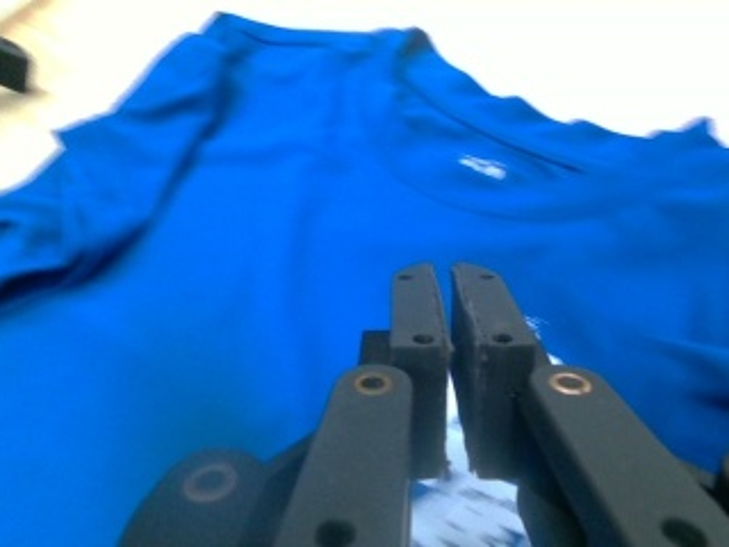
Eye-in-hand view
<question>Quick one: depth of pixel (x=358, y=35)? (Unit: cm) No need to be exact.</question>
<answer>In this image, the depth of pixel (x=358, y=35) is roughly 23 centimetres.</answer>
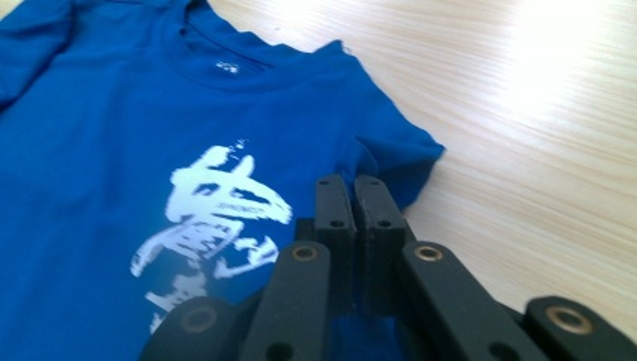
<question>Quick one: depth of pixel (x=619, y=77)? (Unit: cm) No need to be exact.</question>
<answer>In this image, the depth of pixel (x=619, y=77) is roughly 21 centimetres.</answer>
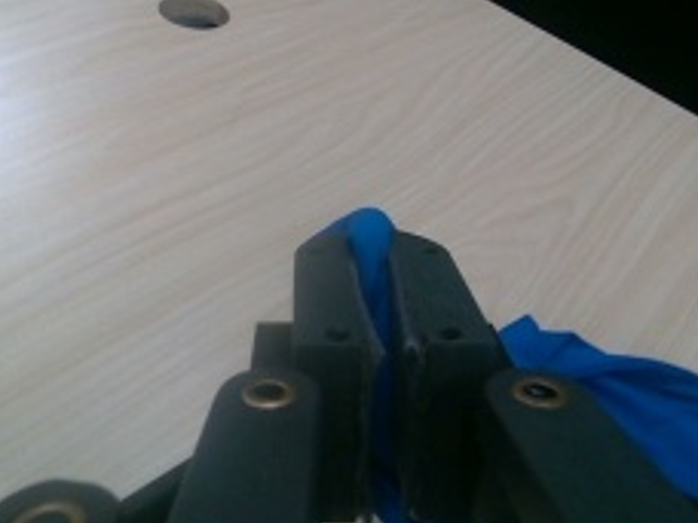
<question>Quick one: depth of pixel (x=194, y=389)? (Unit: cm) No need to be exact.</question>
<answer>In this image, the depth of pixel (x=194, y=389) is roughly 26 centimetres.</answer>
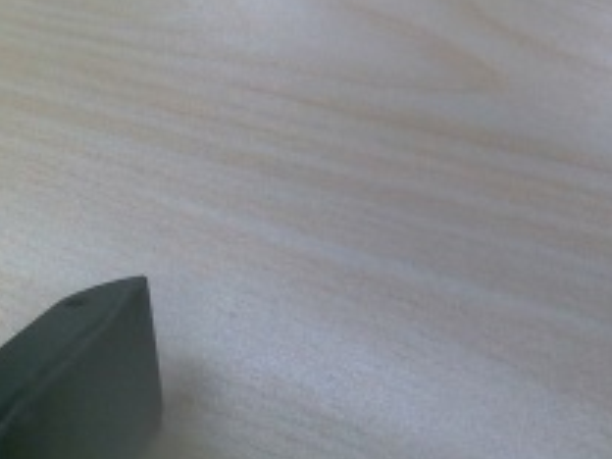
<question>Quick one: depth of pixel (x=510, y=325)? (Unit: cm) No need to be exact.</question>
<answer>In this image, the depth of pixel (x=510, y=325) is roughly 10 centimetres.</answer>
